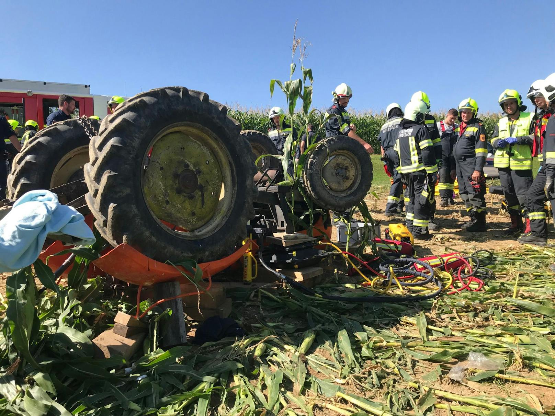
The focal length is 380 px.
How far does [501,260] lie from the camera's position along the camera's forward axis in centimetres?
487

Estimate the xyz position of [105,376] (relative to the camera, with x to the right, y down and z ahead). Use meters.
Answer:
(-0.93, 0.91, 2.07)

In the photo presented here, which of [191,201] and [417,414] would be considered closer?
[417,414]

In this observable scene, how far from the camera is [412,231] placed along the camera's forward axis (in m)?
6.68

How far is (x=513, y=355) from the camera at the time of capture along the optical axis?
253cm

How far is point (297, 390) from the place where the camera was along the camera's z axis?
2221mm

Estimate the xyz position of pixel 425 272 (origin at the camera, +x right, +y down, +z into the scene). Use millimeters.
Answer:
(1651, 717, 4281)

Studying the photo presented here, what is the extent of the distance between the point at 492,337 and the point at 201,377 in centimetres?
213

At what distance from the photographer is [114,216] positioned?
2.16m

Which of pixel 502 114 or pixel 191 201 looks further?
pixel 502 114

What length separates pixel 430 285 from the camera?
420cm

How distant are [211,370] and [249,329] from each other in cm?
71

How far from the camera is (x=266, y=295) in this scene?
140 inches

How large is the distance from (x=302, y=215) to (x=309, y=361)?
2178 millimetres

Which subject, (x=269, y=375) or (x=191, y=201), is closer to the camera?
(x=269, y=375)

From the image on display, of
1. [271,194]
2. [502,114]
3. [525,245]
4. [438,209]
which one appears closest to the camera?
[271,194]

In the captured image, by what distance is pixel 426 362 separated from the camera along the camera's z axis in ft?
8.30

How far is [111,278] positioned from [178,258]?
0.97 metres

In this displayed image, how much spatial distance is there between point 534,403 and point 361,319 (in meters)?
1.31

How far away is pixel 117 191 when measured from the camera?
2188 millimetres

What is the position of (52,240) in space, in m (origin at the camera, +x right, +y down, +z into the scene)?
(-1.46, 0.21, 2.48)

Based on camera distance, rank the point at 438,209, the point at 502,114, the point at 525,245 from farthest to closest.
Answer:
the point at 438,209
the point at 502,114
the point at 525,245

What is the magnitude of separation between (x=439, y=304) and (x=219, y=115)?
99.4 inches
